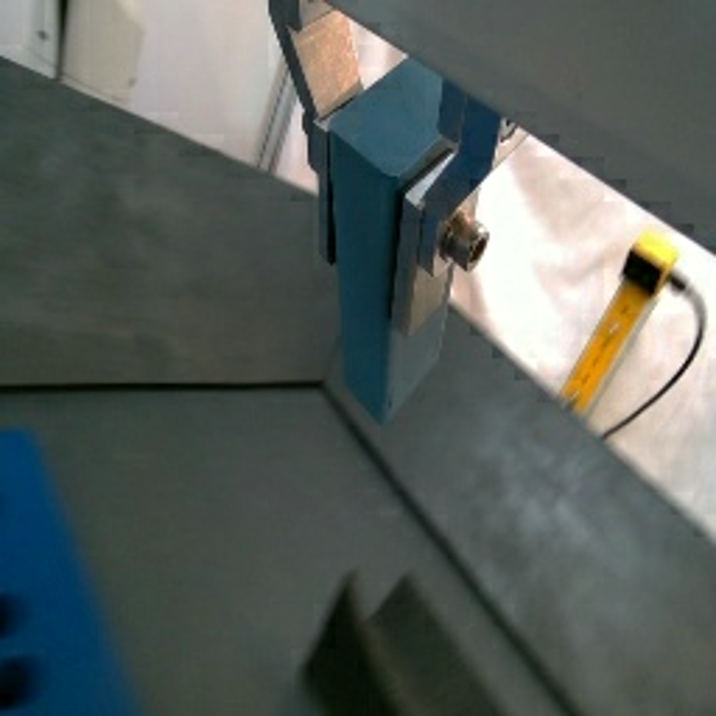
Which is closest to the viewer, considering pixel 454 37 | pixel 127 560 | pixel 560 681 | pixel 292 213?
pixel 454 37

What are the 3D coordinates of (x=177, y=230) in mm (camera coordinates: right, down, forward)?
(-181, -103, 459)

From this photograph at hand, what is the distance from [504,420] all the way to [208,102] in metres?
0.78

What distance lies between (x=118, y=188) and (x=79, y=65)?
0.17 metres

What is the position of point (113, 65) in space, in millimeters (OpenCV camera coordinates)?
(-281, -263, 515)

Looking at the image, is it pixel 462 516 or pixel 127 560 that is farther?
pixel 462 516

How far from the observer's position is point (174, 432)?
40.8 cm

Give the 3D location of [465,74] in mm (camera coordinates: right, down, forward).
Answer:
(18, -33, 67)

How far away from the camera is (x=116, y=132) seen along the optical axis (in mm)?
420

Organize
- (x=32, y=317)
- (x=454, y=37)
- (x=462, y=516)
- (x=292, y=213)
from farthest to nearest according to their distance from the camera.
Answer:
(x=292, y=213) > (x=462, y=516) > (x=32, y=317) > (x=454, y=37)

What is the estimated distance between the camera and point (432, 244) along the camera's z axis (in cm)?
10.5

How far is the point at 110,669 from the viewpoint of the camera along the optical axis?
198mm

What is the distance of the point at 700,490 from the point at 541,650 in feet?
0.87

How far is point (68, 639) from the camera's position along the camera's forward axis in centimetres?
19.8

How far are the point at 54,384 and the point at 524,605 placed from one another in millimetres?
464

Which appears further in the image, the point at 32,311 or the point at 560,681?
the point at 560,681

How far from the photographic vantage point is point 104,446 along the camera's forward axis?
0.36 metres

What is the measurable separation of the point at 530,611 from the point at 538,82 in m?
0.46

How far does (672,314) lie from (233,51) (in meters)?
0.88

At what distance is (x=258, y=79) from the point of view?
98.2 centimetres

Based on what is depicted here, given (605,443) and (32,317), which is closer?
(32,317)

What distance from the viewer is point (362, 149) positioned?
0.11 m

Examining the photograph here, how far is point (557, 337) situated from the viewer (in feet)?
2.07
